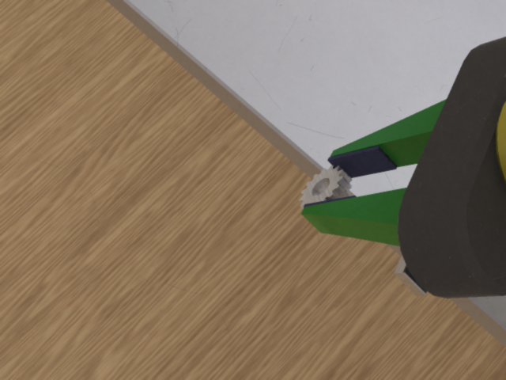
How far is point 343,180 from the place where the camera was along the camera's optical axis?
0.45 metres

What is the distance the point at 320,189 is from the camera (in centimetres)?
46.8

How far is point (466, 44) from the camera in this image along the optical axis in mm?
596

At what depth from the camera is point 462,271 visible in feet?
1.11

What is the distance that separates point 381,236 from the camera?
16.02 inches

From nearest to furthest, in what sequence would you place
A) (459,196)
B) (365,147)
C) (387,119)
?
(459,196)
(365,147)
(387,119)

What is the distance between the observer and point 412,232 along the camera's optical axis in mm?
350

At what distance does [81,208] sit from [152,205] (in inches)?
4.28

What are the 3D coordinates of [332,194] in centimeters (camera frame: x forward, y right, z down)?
(44.8, 4.0, 0.2)

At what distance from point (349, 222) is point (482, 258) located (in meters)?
0.09

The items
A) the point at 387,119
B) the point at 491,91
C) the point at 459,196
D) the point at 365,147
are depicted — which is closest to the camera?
the point at 459,196

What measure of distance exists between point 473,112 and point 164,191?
101.0cm

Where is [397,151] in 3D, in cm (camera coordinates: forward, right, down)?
(43.7, 7.1, -1.9)

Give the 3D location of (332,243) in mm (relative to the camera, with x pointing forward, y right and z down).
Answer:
(1318, 118, 79)

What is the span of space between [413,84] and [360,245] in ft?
2.45

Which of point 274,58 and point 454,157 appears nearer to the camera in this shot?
point 454,157

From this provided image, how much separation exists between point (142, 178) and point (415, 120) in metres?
0.96

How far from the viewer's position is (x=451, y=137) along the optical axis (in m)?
0.36

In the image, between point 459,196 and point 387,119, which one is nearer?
point 459,196

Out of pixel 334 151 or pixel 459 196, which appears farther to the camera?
pixel 334 151

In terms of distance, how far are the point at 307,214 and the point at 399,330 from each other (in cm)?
86.8

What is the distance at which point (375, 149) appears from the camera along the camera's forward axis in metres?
0.44

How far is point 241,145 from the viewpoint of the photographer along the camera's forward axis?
137.5 centimetres
